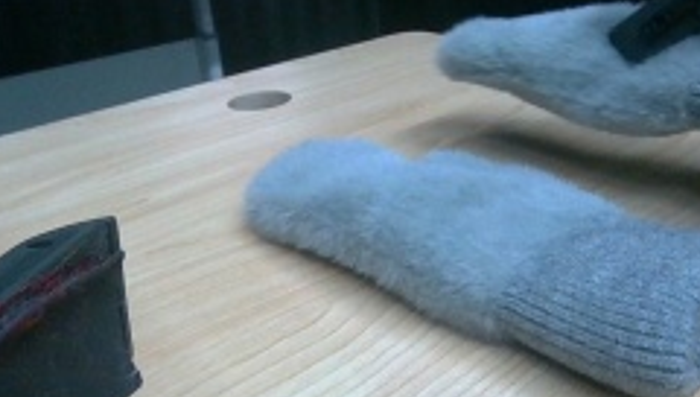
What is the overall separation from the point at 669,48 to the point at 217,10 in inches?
79.66

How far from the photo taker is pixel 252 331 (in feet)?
0.760

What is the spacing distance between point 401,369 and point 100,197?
0.221 m

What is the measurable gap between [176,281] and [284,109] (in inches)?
9.25

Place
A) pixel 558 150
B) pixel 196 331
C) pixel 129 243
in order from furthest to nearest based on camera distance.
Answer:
pixel 558 150
pixel 129 243
pixel 196 331

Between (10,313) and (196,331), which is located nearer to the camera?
(10,313)

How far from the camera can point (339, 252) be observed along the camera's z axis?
0.254m

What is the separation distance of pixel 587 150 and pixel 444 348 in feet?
0.647

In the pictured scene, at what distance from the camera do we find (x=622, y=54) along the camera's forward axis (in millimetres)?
292

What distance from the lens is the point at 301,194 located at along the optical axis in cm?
27.3

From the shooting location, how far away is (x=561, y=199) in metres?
0.237

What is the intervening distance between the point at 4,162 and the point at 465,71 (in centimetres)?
30.1

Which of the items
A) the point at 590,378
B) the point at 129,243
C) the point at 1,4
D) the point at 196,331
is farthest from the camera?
the point at 1,4

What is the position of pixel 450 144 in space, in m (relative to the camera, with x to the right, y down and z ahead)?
(0.062, -0.033, 0.385)

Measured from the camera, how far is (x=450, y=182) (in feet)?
0.819

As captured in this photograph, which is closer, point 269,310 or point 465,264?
point 465,264

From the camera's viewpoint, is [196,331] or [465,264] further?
[196,331]

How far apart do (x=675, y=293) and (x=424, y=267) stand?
0.266ft

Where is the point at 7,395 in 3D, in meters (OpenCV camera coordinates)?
(-0.034, 0.019, 0.062)

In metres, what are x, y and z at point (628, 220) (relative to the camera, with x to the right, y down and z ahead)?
(0.098, 0.008, 0.218)

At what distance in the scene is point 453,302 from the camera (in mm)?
214

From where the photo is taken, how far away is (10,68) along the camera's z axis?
1.782m

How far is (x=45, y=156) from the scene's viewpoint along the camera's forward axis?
424 millimetres
